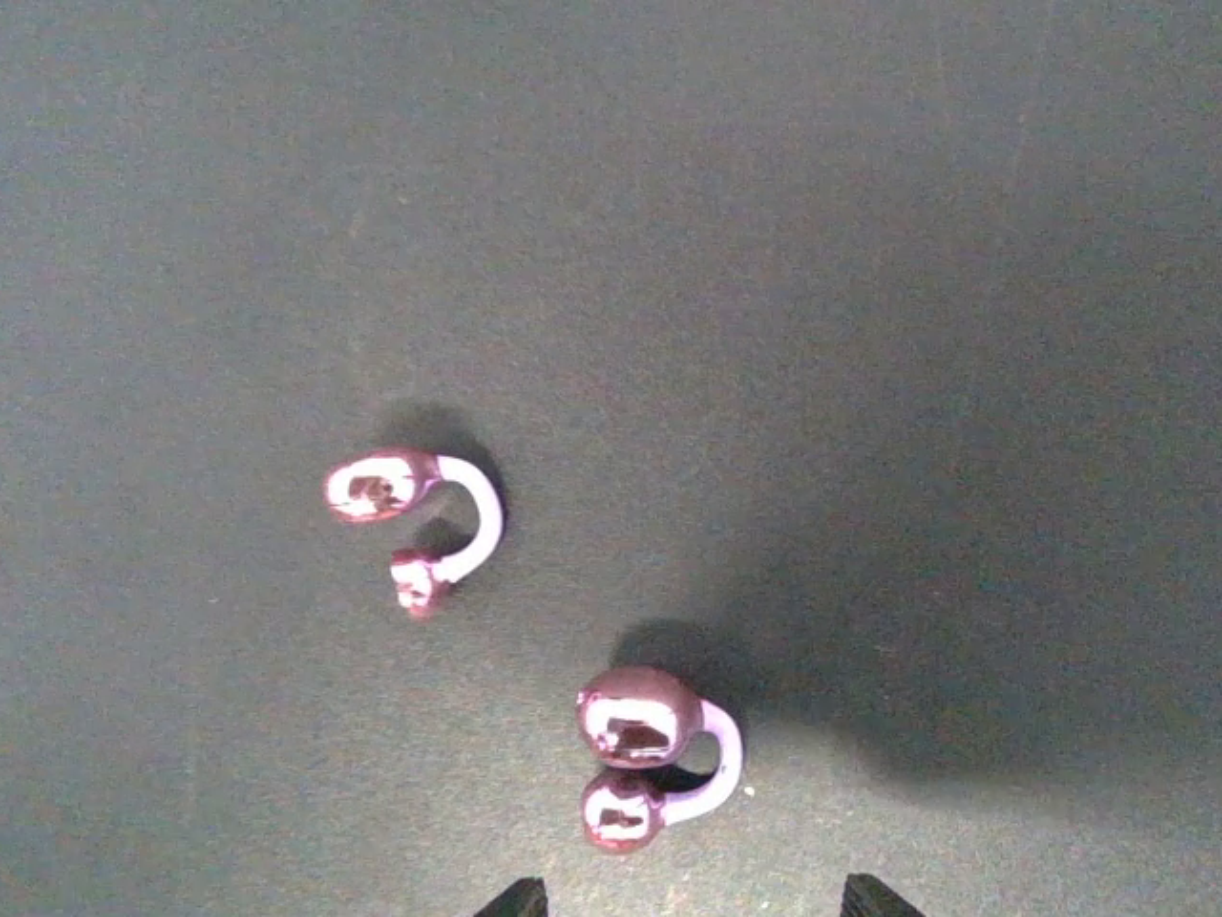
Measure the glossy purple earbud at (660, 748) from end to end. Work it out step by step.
True size ≈ 2.5 cm
Edges: (657, 670), (664, 824)
Apparent size = √((664 - 657)² + (824 - 670)²) = 154 px
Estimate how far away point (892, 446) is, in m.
0.13
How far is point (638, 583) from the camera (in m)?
0.14
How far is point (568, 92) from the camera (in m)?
0.14
